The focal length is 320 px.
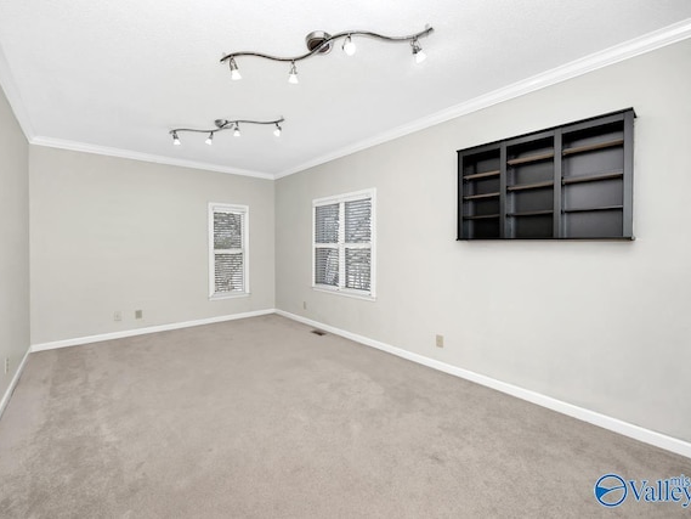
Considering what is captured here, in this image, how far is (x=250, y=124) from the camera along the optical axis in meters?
3.38

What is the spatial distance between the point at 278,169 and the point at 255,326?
2564 millimetres

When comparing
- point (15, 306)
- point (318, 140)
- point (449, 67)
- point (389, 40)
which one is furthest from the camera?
point (318, 140)

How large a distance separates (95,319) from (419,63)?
4654 millimetres

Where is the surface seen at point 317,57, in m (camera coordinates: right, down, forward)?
(-0.20, -1.37, 2.20)

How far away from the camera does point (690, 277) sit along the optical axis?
2034 millimetres

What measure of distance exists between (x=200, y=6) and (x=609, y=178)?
8.98 feet

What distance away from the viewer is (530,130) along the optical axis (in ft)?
8.67

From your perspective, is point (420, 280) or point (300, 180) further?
point (300, 180)

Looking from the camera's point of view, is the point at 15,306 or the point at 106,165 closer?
the point at 15,306

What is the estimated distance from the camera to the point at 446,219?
3.21 m

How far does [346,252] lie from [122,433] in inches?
120

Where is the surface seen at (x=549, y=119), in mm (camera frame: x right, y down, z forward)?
(1550, -1067, 2550)

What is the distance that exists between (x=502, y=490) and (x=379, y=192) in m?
2.95

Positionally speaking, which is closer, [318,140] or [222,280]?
[318,140]

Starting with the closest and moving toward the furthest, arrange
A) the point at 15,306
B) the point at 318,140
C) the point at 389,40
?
the point at 389,40
the point at 15,306
the point at 318,140

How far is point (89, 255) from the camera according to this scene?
398 centimetres

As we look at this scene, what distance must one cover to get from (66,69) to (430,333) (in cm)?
377

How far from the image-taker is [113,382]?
288 centimetres

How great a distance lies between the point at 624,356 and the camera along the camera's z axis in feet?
7.45

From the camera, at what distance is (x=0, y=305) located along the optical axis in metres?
2.35

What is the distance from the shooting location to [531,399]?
2672 millimetres

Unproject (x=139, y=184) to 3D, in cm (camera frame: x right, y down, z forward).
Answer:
(-286, -104, 435)
